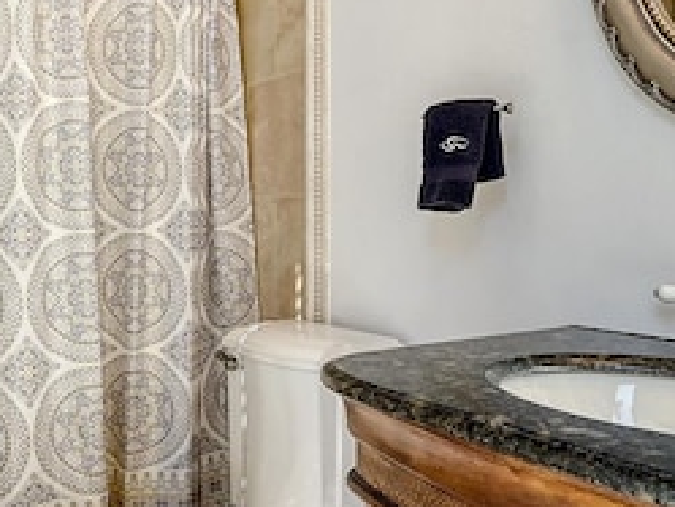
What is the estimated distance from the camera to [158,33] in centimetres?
208

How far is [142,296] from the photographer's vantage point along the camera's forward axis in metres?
2.10

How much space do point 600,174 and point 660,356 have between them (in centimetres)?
35

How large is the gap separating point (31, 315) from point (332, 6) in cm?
98

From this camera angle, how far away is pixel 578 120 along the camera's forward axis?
1343 millimetres

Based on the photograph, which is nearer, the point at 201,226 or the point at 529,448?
the point at 529,448

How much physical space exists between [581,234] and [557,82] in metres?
0.26

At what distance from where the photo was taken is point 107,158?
6.69 feet

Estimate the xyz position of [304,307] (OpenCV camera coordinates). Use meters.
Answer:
(-0.08, 0.13, 2.02)

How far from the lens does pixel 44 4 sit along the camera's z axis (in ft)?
6.21

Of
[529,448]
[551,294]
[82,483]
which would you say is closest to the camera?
[529,448]

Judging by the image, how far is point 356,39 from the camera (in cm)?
183

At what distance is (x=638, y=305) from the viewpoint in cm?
126

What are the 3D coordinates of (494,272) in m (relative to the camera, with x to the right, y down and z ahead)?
(0.29, 0.03, 1.51)

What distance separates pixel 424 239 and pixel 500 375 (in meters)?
0.69

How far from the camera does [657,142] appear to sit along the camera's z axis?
1.23 m

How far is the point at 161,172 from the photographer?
209 cm

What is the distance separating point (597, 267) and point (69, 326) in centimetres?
121

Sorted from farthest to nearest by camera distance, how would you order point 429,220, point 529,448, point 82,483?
1. point 82,483
2. point 429,220
3. point 529,448

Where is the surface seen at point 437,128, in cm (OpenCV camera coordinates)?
(18, -22, 145)

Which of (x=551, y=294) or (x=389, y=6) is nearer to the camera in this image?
(x=551, y=294)

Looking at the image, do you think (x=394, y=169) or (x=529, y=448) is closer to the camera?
(x=529, y=448)

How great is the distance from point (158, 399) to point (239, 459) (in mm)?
382
